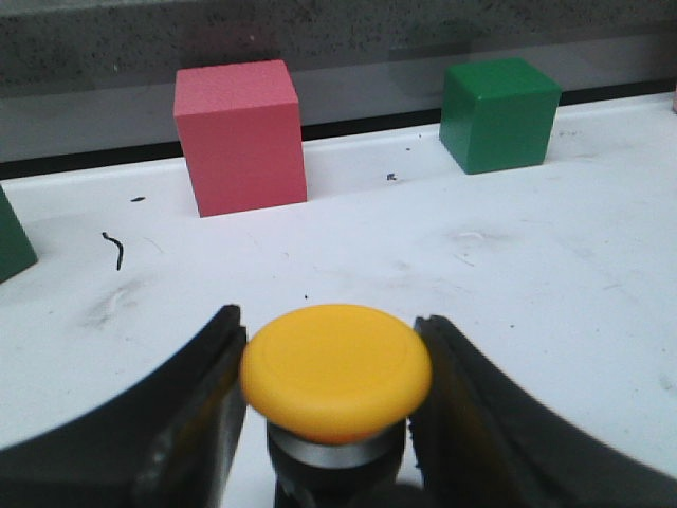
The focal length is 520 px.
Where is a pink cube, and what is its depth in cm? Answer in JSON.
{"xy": [236, 111], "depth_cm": 24.9}
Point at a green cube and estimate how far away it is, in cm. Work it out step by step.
Position in the image: (499, 106)
Endpoints: (442, 115), (553, 115)
Apparent size = 553 - 442 = 111 px
Physical size: about 6.4 cm
Depth = focal length * physical size / apparent size = 520 * 6.4 / 111 = 30.0 cm
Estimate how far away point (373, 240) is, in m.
0.260
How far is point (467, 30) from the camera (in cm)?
32.3
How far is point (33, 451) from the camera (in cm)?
6.2
